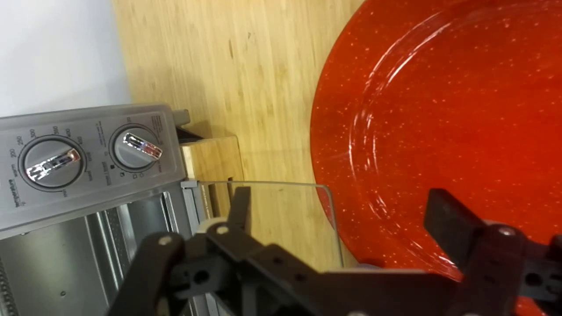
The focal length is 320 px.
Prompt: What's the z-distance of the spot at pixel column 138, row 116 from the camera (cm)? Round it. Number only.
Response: 29

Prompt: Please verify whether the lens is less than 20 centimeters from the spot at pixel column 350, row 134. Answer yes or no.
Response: no

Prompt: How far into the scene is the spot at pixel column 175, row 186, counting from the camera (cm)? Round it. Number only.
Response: 32

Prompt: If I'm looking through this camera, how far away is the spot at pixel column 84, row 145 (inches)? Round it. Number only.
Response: 10

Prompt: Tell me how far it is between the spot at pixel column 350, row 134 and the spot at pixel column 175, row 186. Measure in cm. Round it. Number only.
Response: 18

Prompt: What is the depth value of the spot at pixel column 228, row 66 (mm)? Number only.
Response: 345

